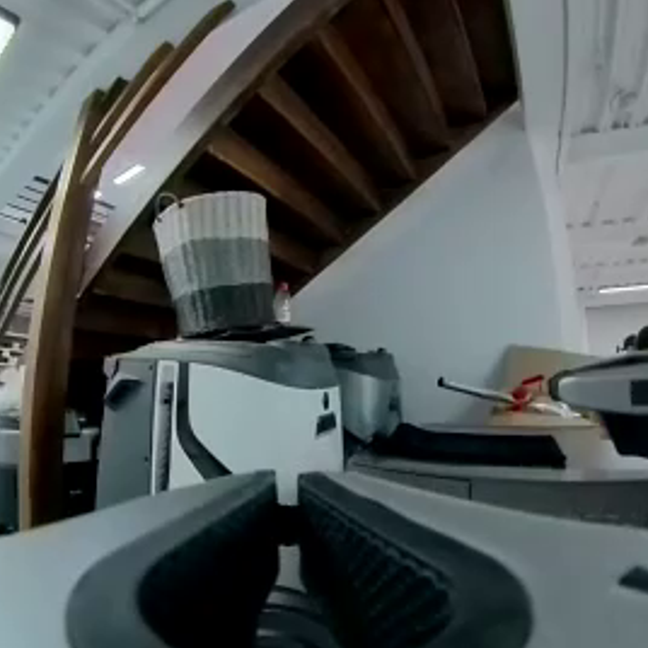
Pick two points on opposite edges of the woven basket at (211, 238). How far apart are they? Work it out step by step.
True span ≈ 33.6 cm
Edge pixels: (163, 266), (269, 257)
Span in the image = √((269 - 163)² + (266 - 257)²) = 106 px
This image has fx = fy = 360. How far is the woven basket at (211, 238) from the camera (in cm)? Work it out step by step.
Depth = focal length × true span / span in the image = 360 × 33.6 / 106 = 114.1 cm
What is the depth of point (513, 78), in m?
1.656
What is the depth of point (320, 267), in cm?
225.5
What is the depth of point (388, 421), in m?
1.517
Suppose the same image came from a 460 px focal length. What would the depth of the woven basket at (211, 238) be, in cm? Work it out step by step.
Depth = focal length × true span / span in the image = 460 × 33.6 / 106 = 145.8 cm
